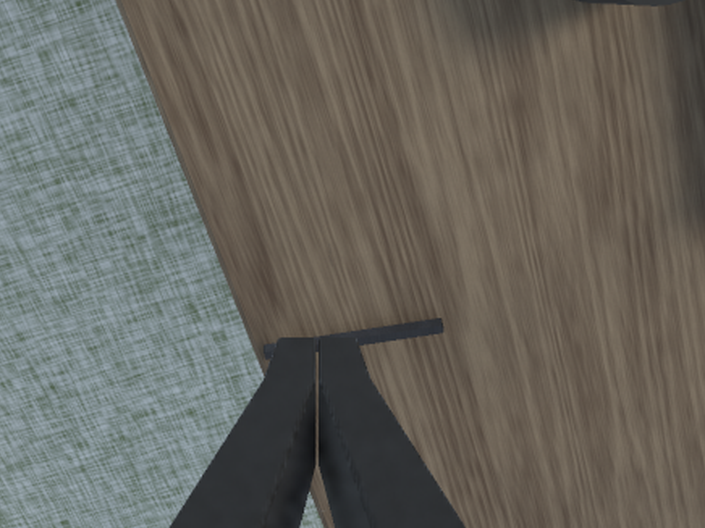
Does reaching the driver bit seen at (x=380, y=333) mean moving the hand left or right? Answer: right
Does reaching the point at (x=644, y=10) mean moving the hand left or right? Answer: right
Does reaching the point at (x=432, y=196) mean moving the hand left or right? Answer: right
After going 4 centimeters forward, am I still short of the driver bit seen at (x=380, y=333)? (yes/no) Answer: no
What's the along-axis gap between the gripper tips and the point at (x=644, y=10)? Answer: around 27 millimeters
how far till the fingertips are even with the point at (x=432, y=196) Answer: around 30 millimeters
